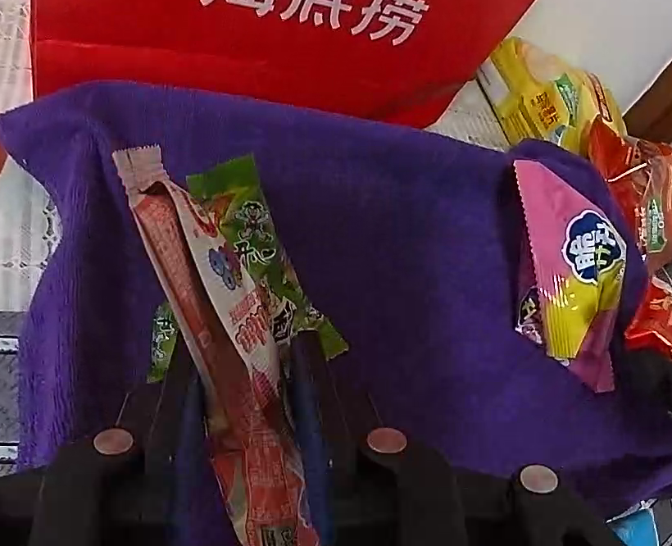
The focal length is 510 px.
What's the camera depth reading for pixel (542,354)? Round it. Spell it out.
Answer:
Twenty-seven centimetres.
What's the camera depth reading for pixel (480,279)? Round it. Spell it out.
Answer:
Twenty-seven centimetres.
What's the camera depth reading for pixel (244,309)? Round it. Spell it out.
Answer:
Eleven centimetres.
